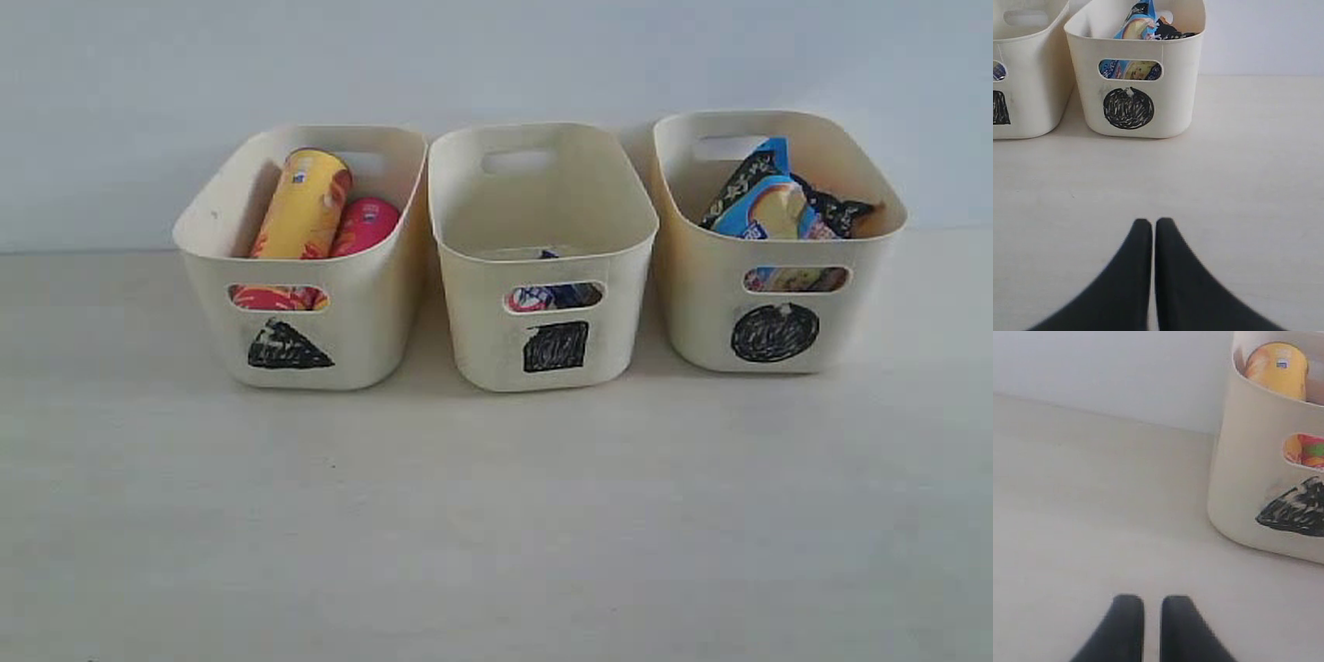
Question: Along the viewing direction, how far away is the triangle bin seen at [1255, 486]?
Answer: 446 millimeters

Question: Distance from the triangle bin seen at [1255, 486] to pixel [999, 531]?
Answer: 207 millimeters

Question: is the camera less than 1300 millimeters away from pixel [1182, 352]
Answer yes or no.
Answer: yes

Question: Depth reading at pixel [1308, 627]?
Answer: 410 millimeters

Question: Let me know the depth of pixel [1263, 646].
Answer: 384 millimeters

